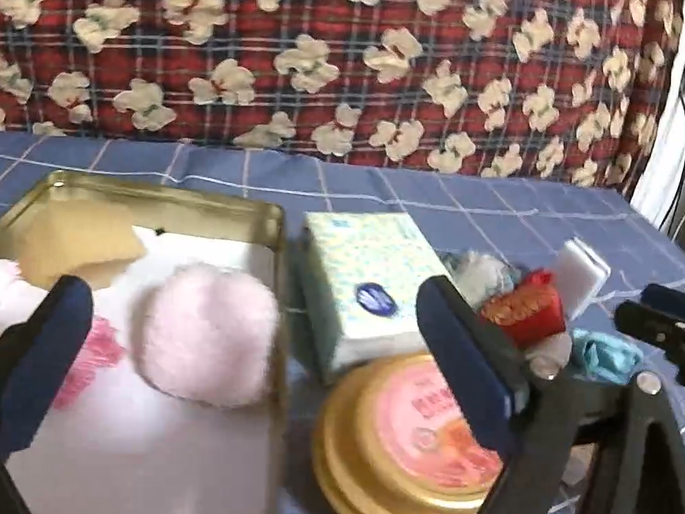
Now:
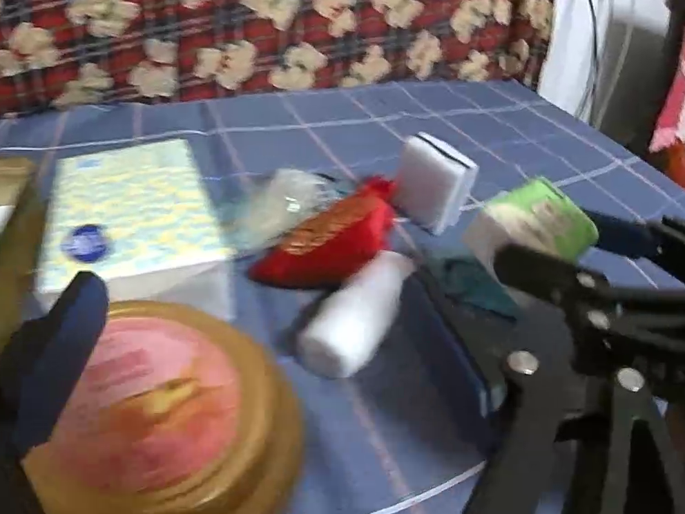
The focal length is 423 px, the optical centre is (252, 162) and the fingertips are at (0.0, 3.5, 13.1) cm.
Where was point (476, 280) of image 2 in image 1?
[605, 356]
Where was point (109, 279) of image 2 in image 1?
[403, 332]
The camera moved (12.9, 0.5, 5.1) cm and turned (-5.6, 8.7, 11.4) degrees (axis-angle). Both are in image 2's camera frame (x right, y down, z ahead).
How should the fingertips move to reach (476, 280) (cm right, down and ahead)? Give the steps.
Same point in image 1: (605, 356)
Lens distortion: too large to triangulate
Estimated depth ≈ 22.1 cm
Right of the camera ≈ 13.5 cm
Down from the camera ≈ 7.1 cm
From the fingertips = (right, down, depth) − fingertips = (13.5, 7.1, 22.1) − (0.0, 3.5, 13.1) = (13.5, 3.6, 9.0) cm
Between the fingers? no
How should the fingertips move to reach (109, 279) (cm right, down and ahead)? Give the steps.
Same point in image 1: (403, 332)
Lens distortion: too large to triangulate
Estimated depth ≈ 17.8 cm
Right of the camera ≈ -6.5 cm
Down from the camera ≈ 5.3 cm
From the fingertips = (right, down, depth) − fingertips = (-6.5, 5.3, 17.8) − (0.0, 3.5, 13.1) = (-6.5, 1.8, 4.7) cm
Between the fingers? no
